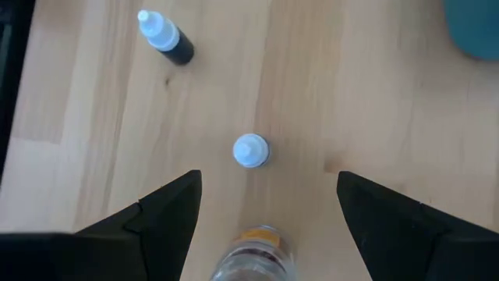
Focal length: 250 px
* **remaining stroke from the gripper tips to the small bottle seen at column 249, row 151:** 0.017 metres
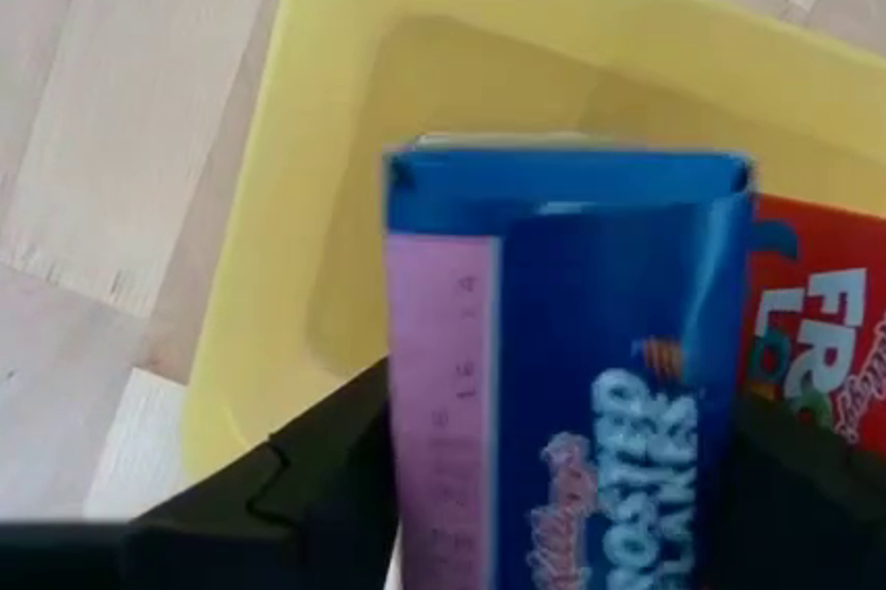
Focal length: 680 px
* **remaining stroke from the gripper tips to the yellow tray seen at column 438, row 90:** 0.099 metres
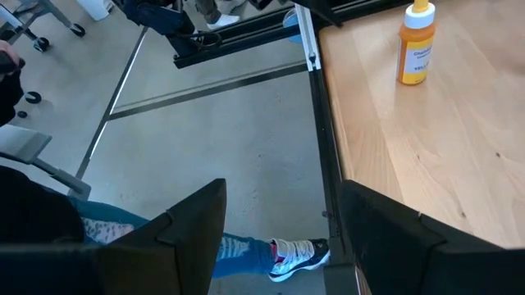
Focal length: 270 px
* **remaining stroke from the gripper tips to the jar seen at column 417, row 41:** 0.220 metres
